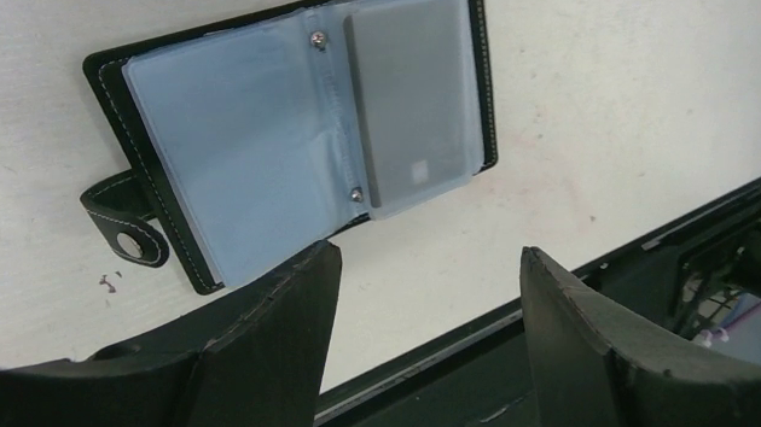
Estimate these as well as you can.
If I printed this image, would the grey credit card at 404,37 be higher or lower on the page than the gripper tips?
Higher
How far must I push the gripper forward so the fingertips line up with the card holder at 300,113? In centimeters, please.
About 7.7 centimeters
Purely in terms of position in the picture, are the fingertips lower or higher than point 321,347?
Higher
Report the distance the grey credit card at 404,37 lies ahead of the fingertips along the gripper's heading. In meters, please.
About 0.106 meters
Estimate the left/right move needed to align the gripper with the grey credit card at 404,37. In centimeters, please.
Left 1.3 centimeters
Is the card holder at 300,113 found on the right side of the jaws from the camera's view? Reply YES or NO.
NO
